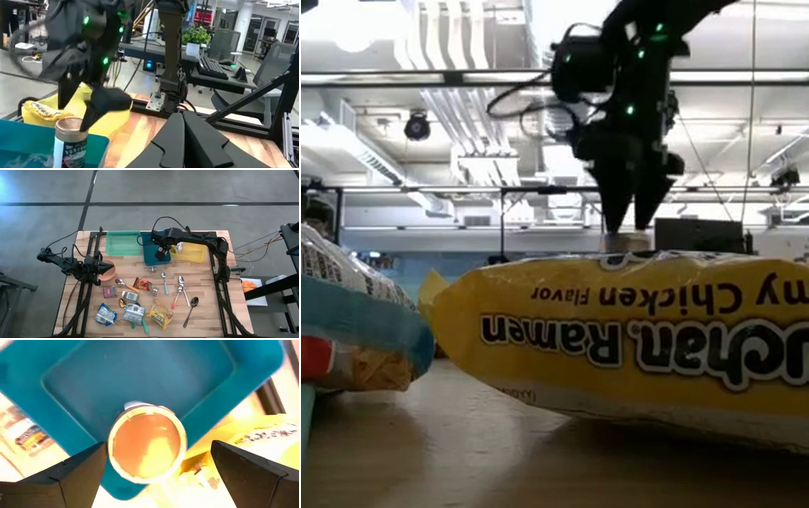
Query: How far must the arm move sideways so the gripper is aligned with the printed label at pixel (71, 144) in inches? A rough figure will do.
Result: Roughly 7 inches to the left.
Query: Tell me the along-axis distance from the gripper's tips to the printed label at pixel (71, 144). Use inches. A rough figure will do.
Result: Roughly 10 inches ahead of the tips.
